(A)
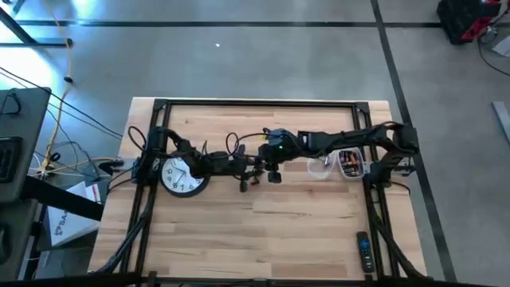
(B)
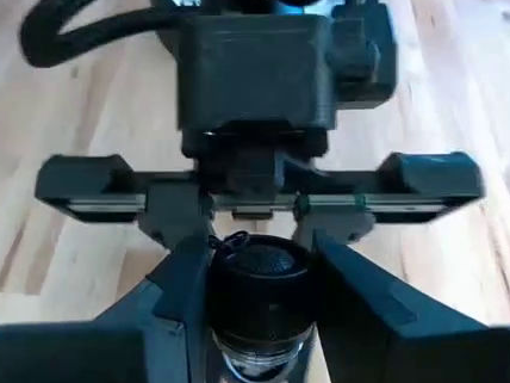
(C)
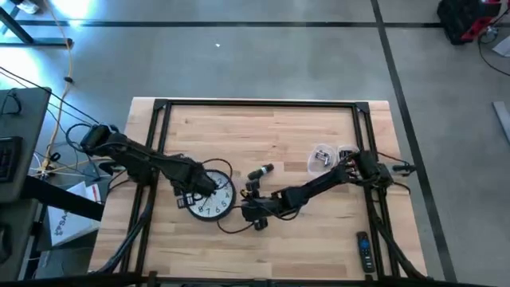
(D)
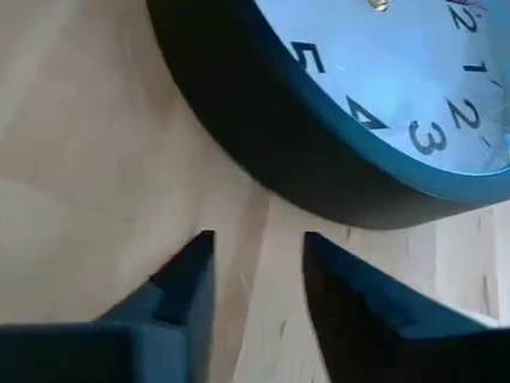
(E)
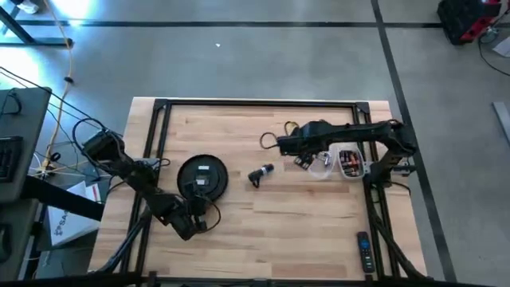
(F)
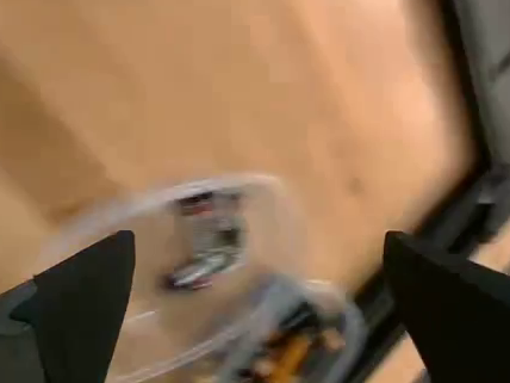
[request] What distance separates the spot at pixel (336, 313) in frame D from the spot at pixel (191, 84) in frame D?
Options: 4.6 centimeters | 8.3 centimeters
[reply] 8.3 centimeters
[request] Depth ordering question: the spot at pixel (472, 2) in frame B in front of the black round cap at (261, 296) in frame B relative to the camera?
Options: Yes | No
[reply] No
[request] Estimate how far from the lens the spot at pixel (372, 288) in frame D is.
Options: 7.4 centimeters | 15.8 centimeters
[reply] 7.4 centimeters
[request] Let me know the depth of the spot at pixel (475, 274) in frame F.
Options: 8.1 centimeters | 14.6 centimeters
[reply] 8.1 centimeters
